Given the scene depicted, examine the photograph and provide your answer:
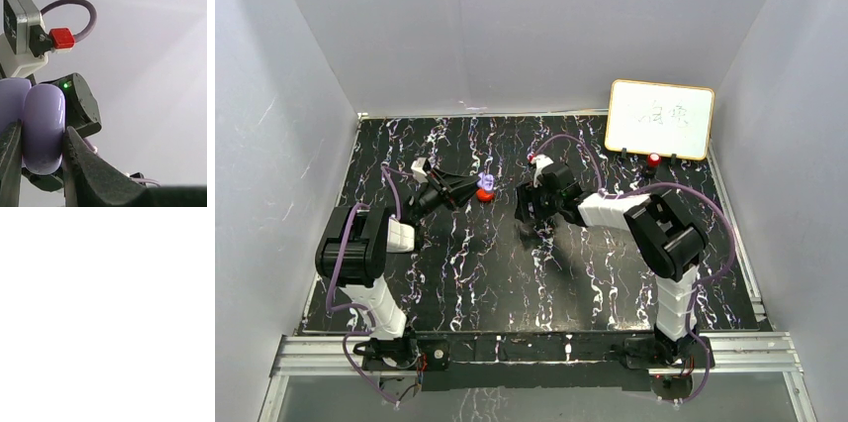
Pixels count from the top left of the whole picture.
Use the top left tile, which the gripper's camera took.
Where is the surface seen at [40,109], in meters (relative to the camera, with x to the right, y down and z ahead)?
(-0.029, 0.003, 0.134)

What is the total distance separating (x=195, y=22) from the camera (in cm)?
91.2

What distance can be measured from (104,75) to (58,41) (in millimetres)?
633

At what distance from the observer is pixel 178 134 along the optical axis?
97.1cm

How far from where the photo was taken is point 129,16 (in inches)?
33.72

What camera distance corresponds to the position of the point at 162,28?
0.888 metres

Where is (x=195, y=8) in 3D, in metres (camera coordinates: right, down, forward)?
(0.258, -0.272, 0.905)

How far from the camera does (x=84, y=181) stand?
8.0 centimetres

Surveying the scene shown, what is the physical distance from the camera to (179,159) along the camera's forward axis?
0.990 meters

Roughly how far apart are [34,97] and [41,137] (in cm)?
1.9

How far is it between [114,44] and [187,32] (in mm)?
216

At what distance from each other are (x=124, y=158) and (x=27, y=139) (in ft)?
2.700

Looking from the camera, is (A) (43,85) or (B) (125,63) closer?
(A) (43,85)

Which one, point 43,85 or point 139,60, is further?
point 139,60

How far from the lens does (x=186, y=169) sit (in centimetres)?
100.5

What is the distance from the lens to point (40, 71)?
820mm

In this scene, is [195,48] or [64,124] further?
[195,48]
